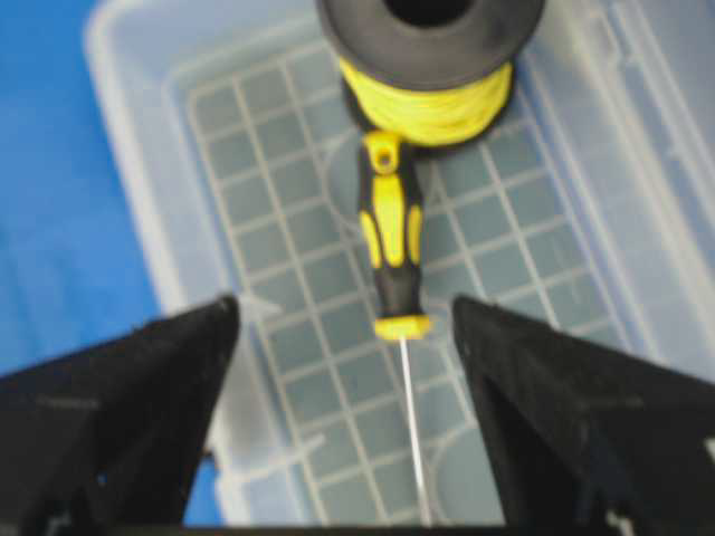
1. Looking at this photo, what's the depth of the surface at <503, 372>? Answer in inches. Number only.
4.6
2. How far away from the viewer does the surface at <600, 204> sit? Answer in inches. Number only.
12.8
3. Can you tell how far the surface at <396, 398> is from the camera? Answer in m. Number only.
0.332
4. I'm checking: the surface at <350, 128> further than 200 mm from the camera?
yes
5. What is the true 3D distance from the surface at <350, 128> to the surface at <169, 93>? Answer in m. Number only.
0.094
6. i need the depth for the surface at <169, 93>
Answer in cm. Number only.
36.3
